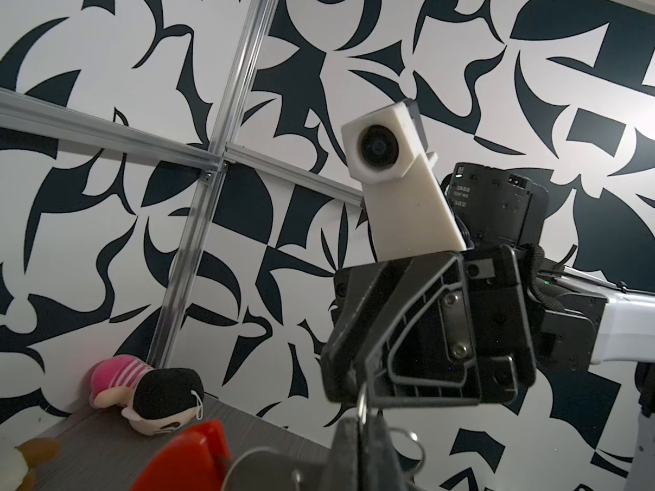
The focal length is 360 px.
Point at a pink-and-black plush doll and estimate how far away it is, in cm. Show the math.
Position in the image: (158, 396)
Endpoints: (91, 384), (202, 410)
Size in the image = √((202 - 91)² + (410 - 384)²) = 114 px
Actual size ≈ 18.1 cm
Distance = focal length · actual size / size in the image = 360 · 18.1 / 114 = 57.2 cm
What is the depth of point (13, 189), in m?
0.40
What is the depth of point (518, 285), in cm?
18.3
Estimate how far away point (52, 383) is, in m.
0.53
